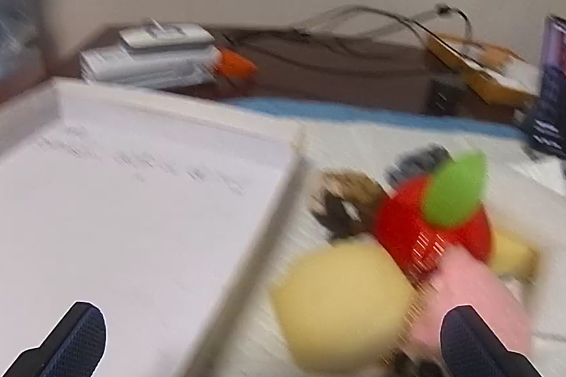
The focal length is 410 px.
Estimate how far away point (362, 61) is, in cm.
57.9
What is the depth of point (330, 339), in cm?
16.1
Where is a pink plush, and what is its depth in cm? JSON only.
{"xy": [462, 281], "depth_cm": 16.3}
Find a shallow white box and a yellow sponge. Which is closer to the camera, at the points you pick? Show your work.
Shallow white box: pixel (136, 203), depth ≈ 26.6 cm
Yellow sponge: pixel (341, 304), depth ≈ 16.8 cm
Compare the depths: 16.8 < 26.6
Answer: yellow sponge
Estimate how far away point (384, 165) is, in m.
0.334
